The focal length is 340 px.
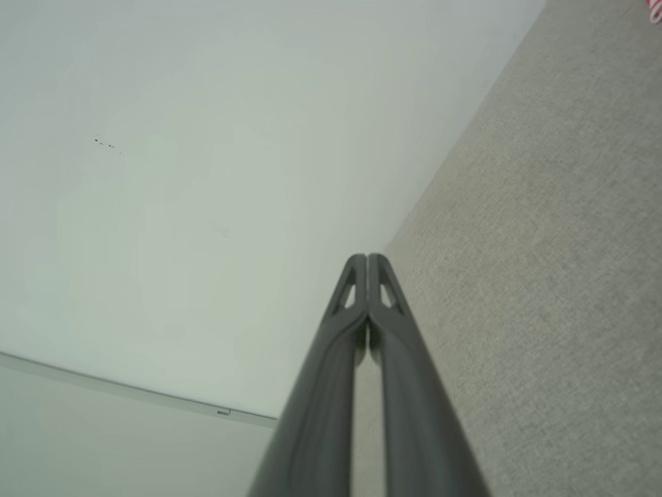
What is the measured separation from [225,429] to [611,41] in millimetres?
1265

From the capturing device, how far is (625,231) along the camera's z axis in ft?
0.492

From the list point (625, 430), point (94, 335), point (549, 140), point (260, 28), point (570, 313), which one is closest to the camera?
point (625, 430)

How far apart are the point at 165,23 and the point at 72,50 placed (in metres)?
0.165

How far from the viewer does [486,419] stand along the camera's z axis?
19.0 cm

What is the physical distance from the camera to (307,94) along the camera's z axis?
566 millimetres

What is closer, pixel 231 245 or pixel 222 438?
pixel 231 245

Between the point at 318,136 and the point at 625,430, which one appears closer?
the point at 625,430

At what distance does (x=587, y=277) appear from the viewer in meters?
0.160

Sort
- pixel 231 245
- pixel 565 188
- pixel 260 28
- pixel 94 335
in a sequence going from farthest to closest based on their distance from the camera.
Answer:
pixel 94 335, pixel 231 245, pixel 260 28, pixel 565 188

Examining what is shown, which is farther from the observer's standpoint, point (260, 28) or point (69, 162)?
point (69, 162)

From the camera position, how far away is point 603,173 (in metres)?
0.172

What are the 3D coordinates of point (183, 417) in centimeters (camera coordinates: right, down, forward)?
(-45.1, 52.0, 107.4)

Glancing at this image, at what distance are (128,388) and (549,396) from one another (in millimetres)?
1164

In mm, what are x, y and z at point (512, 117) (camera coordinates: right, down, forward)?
(159, -116, 280)

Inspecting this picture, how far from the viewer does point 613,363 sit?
136 mm

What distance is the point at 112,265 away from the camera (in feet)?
2.602

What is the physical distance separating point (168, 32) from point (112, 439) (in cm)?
99.7

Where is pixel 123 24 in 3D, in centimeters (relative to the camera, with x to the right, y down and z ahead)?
(-31.9, -34.5, 53.0)

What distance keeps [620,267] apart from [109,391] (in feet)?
3.920

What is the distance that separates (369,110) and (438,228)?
1.064 ft

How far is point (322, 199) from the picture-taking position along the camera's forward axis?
66.6 centimetres

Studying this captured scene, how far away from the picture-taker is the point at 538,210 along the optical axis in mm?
209
